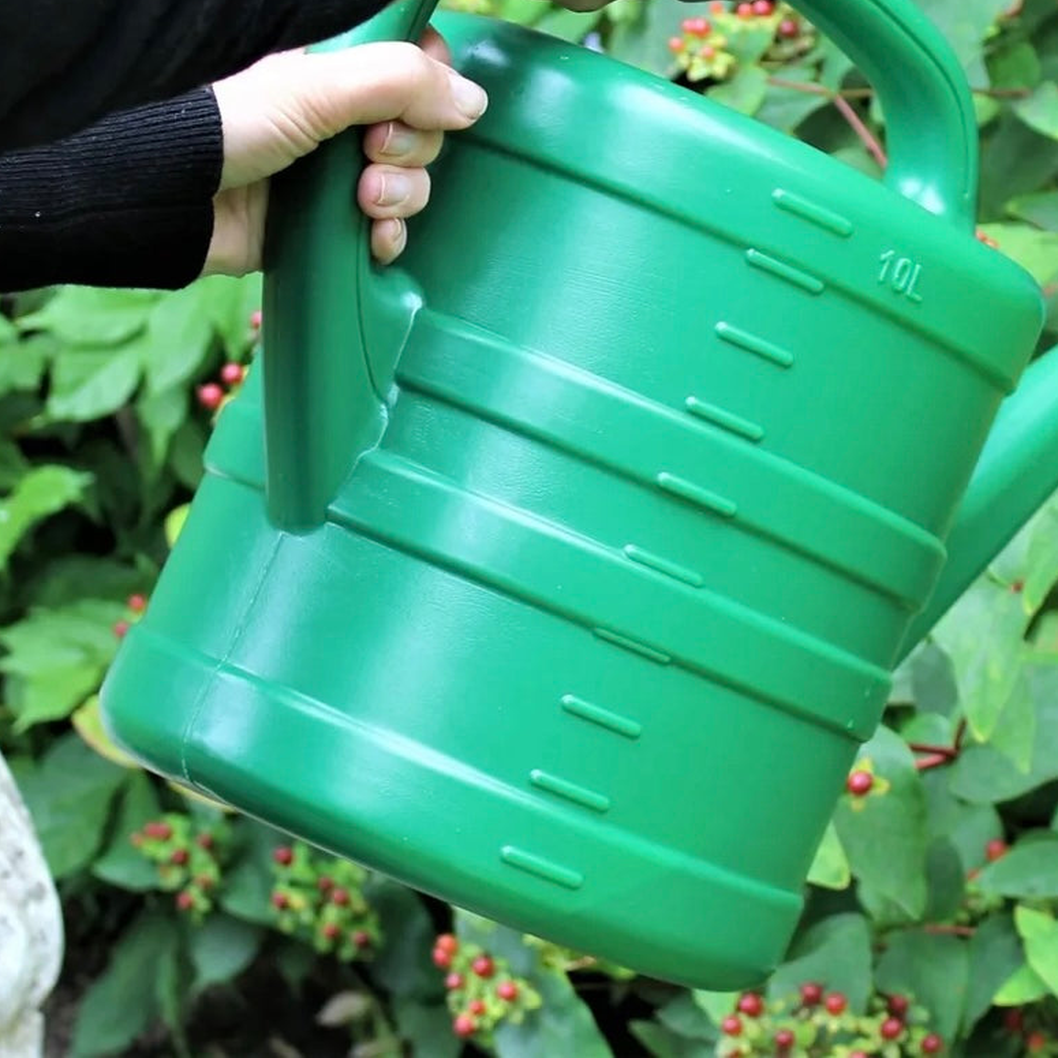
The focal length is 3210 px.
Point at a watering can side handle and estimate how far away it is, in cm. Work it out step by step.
Location: (322, 307)
Edges: (290, 529), (361, 25)
Apparent size = √((361 - 290)² + (529 - 25)²) = 509 px
Real size ≈ 18.1 cm
Depth = focal length · real size / apparent size = 3210 · 18.1 / 509 = 114.1 cm
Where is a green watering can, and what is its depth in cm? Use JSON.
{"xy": [658, 473], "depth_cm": 114.1}
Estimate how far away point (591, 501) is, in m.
1.143
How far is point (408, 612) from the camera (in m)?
1.138
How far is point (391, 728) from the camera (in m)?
1.133
